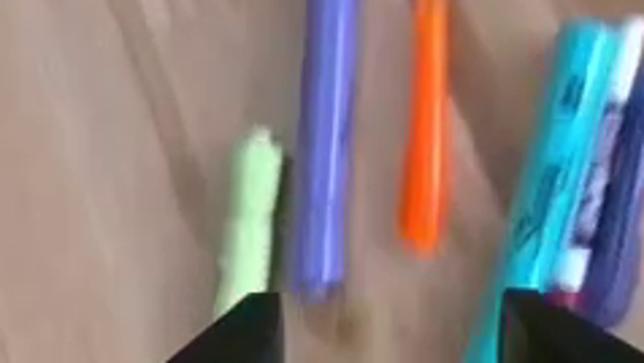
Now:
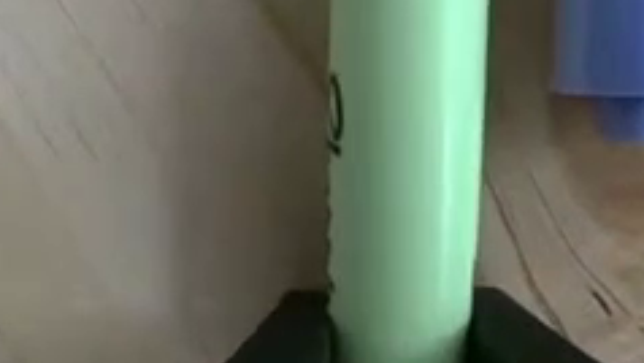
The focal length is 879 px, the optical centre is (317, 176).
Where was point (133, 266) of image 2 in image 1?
[164, 330]
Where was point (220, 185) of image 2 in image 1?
[190, 312]
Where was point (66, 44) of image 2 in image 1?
[158, 270]
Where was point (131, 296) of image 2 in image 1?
[161, 338]
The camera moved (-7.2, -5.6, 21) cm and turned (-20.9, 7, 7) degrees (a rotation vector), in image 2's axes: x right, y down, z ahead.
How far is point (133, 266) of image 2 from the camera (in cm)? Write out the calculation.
Same point in image 1: (164, 330)
Lens distortion: small
Without the rotation = (164, 330) rotated by (20.9, -7, -7) degrees = (50, 31)
Disparity in y = 31 − 266 = -235 px
Pixels from centre = 31 − 176 = -145 px
Depth = (focal length × move down − pixels from centre × move ahead) ÷ disparity = (879 × (-5.6) − (-145) × 21) ÷ (-235) = (-4922.4 − (-3045)) ÷ (-235) = -1877.4 ÷ (-235) = 8.0 cm
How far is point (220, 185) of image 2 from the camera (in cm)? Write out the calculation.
Same point in image 1: (190, 312)
Lens distortion: small
Without the rotation = (190, 312) rotated by (20.9, -7, -7) degrees = (74, 9)
Disparity in y = 9 − 185 = -176 px
Pixels from centre = 9 − 176 = -167 px
Depth = (focal length × move down − pixels from centre × move ahead) ÷ disparity = (879 × (-5.6) − (-167) × 21) ÷ (-176) = (-4922.4 − (-3507)) ÷ (-176) = -1415.4 ÷ (-176) = 8.0 cm
